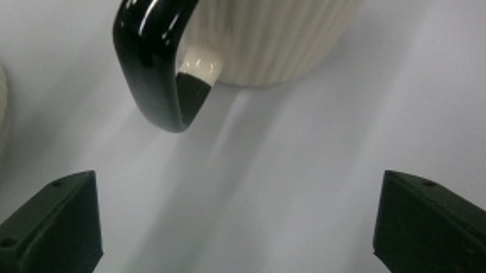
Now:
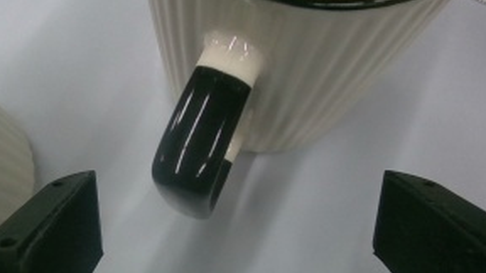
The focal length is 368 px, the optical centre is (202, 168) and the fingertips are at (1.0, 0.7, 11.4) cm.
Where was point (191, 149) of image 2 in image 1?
[152, 18]
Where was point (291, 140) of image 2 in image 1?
[273, 71]
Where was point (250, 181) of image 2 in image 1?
[231, 118]
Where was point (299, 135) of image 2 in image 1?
[282, 64]
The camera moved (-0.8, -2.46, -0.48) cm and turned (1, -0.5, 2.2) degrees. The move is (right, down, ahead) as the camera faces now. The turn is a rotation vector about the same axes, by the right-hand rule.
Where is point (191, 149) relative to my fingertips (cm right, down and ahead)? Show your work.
Match in image 1: (152, 18)
Lens distortion: small
Corrected for the turn = (152, 18) rotated by (-1, 0.5, -2.2) degrees = (150, 28)
Disparity in y = 28 - 149 = -121 px
Pixels from centre = 28 - 168 = -140 px
Depth = (focal length * move down - pixels from centre * move ahead) / disparity = (368 * (-2.46) - (-140) * (-0.48)) / (-121) = (-905.28 - 67.2) / (-121) = -972.48 / (-121) = 8.0 cm
Right of the camera = (x - centre x) * depth / focal length = (191 - 202) * 8.0 / 368 = -0.2 cm
Down from the camera = (y - centre y) * depth / focal length = (149 - 168) * 8.0 / 368 = -0.4 cm
Offset = (right, down, depth) - fingertips = (-0.2, -0.4, 8.0) - (1.0, 0.7, 11.4) = (-1.2, -1.1, -3.4) cm
Is that point where the fingertips would close? no
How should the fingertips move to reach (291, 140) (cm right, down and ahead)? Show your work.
Match in image 1: (273, 71)
Lens distortion: small
Corrected for the turn = (273, 71) rotated by (-1, 0.5, -2.2) degrees = (272, 75)
Disparity in y = 75 - 140 = -65 px
Pixels from centre = 75 - 168 = -93 px
Depth = (focal length * move down - pixels from centre * move ahead) / disparity = (368 * (-2.46) - (-93) * (-0.48)) / (-65) = (-905.28 - 44.64) / (-65) = -949.92 / (-65) = 14.6 cm
Right of the camera = (x - centre x) * depth / focal length = (291 - 202) * 14.6 / 368 = 3.5 cm
Down from the camera = (y - centre y) * depth / focal length = (140 - 168) * 14.6 / 368 = -1.1 cm
Offset = (right, down, depth) - fingertips = (3.5, -1.1, 14.6) - (1.0, 0.7, 11.4) = (2.5, -1.8, 3.2) cm
Is that point where the fingertips would close? no
